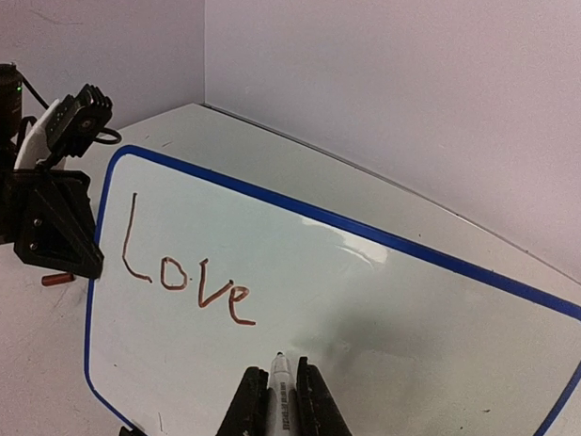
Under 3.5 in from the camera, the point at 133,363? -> no
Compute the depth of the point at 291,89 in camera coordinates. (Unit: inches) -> 26.2 in
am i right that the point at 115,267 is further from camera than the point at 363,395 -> yes
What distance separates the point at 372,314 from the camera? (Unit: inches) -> 5.4 in
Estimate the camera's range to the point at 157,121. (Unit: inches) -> 27.3 in
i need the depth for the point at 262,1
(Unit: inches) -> 23.4 in
